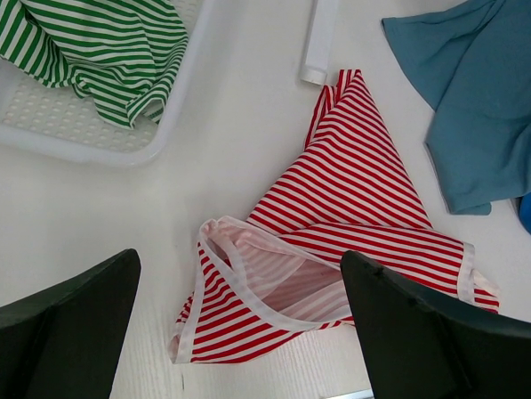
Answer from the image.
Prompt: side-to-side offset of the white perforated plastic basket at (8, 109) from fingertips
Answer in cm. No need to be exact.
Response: 27 centimetres left.

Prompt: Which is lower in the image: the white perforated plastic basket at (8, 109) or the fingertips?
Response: In the image, the fingertips appear lower than the white perforated plastic basket at (8, 109).

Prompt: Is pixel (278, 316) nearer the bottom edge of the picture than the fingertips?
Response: Yes.

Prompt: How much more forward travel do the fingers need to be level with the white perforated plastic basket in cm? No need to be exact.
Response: About 26 centimetres, forward only.

